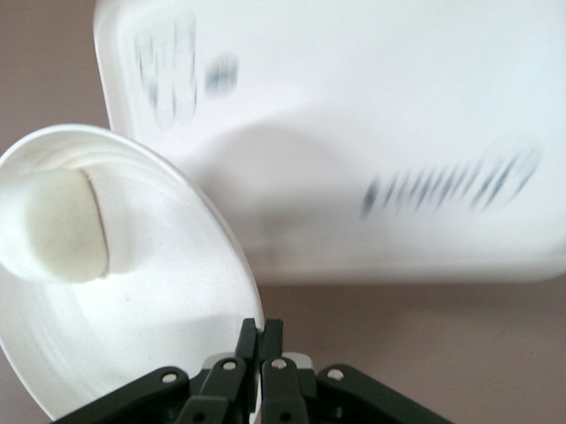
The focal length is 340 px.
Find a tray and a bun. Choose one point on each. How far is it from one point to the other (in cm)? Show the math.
Tray: at (371, 114), depth ≈ 19.8 cm
Bun: at (51, 225), depth ≈ 17.8 cm
Difference across the image ≈ 18.4 cm
Depth difference = 19.8 - 17.8 = 2.0 cm
Straight-line distance = √(difference across the image² + depth difference²) = √(18.4² + 2.0²) = 18.5 cm
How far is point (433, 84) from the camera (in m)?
0.18
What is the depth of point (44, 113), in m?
0.30
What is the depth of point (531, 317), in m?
0.19
